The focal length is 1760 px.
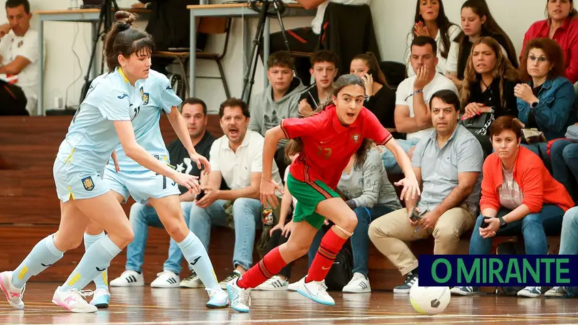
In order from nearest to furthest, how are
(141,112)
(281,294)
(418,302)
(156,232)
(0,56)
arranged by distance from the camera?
(418,302), (141,112), (281,294), (156,232), (0,56)

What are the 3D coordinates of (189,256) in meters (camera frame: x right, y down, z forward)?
(-0.52, 0.49, 9.24)

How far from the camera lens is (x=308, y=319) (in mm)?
8072

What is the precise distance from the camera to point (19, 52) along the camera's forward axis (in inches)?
756

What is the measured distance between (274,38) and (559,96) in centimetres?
439

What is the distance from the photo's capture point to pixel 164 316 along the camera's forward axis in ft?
26.9

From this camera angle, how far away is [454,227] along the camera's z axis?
11.9 meters

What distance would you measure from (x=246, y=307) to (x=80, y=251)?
19.6 feet

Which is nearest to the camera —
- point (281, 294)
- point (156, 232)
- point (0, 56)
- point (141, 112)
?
point (141, 112)

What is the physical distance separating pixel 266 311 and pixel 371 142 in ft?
6.18

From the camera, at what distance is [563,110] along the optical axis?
1250 centimetres

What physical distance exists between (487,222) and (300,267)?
7.45 ft

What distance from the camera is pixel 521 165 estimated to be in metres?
11.9

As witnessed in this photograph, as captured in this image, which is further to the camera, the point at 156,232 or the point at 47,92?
the point at 47,92

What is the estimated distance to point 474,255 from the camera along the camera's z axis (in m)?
10.9

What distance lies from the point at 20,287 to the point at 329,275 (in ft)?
12.2

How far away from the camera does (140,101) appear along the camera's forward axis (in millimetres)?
9070

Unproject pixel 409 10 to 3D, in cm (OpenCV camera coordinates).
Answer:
(117, -147, 1706)

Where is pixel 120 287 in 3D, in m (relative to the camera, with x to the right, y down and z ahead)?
(-1.24, 0.92, 12.91)

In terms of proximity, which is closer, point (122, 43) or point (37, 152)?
point (122, 43)

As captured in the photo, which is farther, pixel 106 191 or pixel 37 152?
pixel 37 152

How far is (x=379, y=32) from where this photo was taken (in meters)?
17.1

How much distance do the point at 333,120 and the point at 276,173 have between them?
3.98m
